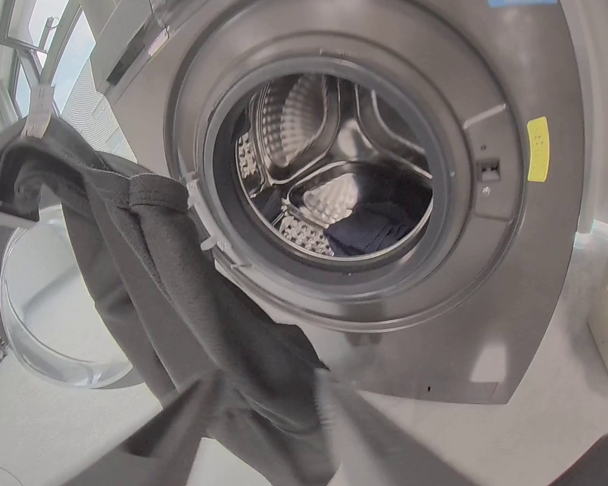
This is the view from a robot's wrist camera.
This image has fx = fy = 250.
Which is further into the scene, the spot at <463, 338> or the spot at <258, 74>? The spot at <463, 338>
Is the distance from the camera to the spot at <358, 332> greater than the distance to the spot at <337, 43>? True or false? True
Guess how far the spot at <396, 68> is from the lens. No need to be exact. 18 cm
